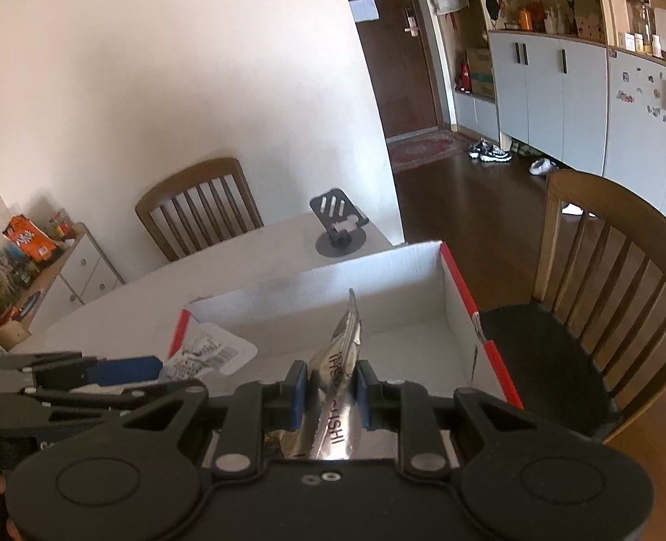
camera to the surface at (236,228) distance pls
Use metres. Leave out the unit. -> 1.270
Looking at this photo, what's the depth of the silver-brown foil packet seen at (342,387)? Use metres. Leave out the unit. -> 0.117
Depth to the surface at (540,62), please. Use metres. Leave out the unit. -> 1.385
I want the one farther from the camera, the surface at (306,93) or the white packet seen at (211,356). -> surface at (306,93)
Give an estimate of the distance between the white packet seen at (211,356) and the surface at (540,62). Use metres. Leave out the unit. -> 2.190
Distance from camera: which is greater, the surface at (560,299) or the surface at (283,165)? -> surface at (283,165)
